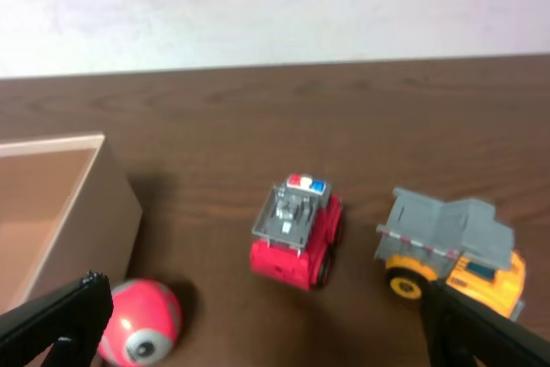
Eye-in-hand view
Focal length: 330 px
Teleop check — nudging the hand 10 inches forward, would it still be short of the red truck at x=298, y=224? Reply YES or NO. -> NO
Which side of the fingers is the red truck at x=298, y=224 on, and how far over? (Unit: inches) -> 0.9 inches to the right
